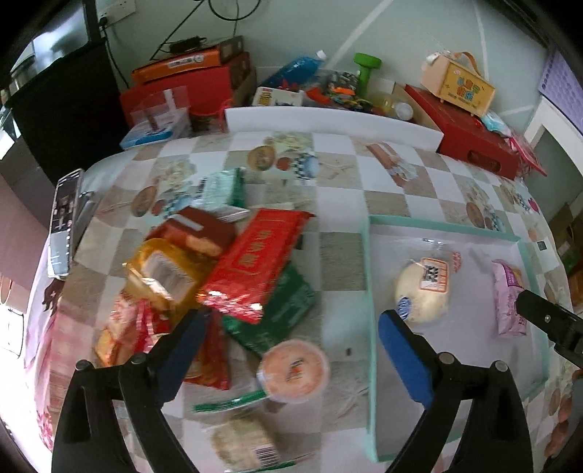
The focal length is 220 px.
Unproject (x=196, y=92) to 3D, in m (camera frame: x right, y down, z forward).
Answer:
(-0.202, -0.341, 0.364)

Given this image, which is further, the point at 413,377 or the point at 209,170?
the point at 209,170

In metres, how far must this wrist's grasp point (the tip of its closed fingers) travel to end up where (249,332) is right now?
0.046

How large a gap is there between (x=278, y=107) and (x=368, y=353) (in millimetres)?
366

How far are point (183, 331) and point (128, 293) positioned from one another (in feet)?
0.425

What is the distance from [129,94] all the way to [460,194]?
727 millimetres

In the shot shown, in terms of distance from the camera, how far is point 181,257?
17.0 centimetres

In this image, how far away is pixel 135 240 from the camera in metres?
0.225

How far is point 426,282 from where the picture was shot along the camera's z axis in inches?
6.15

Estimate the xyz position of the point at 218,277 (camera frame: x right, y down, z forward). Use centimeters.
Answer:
(-5.7, 2.1, 17.0)

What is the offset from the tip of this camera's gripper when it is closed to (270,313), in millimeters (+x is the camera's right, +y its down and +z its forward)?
(-15, 12, 32)

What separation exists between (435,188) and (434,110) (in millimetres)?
279

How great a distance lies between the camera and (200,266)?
0.177 meters

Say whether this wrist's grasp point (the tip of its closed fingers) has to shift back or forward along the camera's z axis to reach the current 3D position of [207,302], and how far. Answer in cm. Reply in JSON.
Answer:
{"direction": "forward", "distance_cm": 3.2}

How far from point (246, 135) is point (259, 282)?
260mm

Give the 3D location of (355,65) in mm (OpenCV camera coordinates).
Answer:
(179, -514, 445)

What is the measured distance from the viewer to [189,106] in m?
0.388

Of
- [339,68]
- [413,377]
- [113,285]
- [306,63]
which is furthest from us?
[339,68]

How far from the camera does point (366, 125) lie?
1.070 feet

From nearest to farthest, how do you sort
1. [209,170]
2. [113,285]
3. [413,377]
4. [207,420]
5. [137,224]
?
[413,377] → [207,420] → [113,285] → [137,224] → [209,170]

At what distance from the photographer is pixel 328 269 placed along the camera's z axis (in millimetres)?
217

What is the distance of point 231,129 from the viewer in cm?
34.5

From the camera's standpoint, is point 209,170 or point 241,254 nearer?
point 241,254

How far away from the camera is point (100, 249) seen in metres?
0.205

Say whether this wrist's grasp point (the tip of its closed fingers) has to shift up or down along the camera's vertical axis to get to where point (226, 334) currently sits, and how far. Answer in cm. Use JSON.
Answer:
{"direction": "down", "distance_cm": 4.0}

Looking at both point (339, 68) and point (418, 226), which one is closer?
point (418, 226)

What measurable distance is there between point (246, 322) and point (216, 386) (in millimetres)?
69
